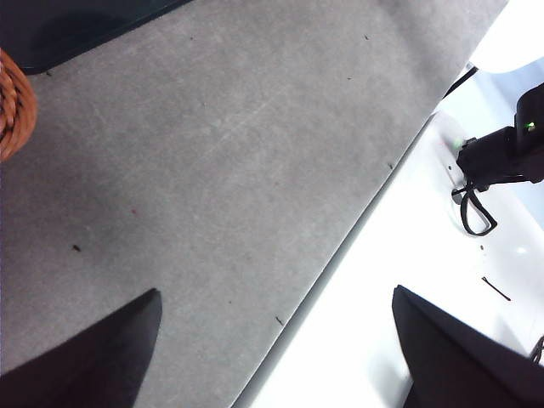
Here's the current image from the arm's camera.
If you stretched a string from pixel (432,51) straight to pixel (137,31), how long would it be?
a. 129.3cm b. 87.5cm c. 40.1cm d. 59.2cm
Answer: c.
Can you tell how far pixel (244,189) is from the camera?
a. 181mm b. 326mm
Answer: b.
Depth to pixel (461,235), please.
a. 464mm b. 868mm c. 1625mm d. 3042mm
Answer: a.
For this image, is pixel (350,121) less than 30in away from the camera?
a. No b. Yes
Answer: b.
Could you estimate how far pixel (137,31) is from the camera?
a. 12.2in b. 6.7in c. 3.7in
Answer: a.
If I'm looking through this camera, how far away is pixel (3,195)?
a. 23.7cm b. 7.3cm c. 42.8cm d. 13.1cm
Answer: a.
